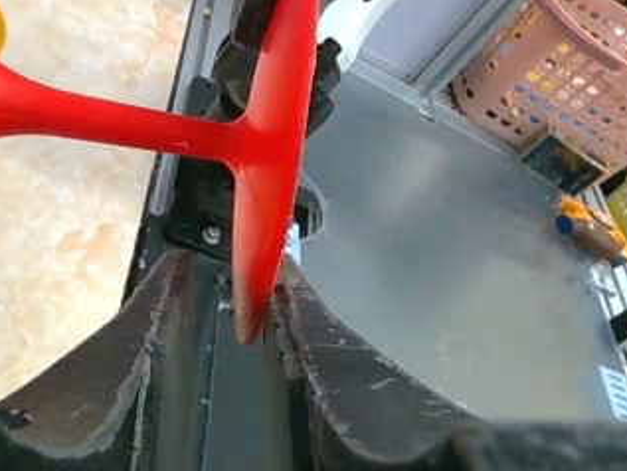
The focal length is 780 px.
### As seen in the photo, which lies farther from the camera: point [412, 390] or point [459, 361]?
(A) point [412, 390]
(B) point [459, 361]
B

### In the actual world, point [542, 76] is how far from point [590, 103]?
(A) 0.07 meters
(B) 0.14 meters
A

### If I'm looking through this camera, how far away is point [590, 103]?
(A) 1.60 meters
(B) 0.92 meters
B

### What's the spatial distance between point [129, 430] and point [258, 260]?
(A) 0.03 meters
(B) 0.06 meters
B

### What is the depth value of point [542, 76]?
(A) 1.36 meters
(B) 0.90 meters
B

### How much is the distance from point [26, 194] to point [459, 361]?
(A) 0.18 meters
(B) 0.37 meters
B

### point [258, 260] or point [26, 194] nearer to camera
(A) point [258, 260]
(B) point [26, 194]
A

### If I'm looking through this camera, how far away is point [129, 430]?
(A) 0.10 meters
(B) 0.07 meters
B

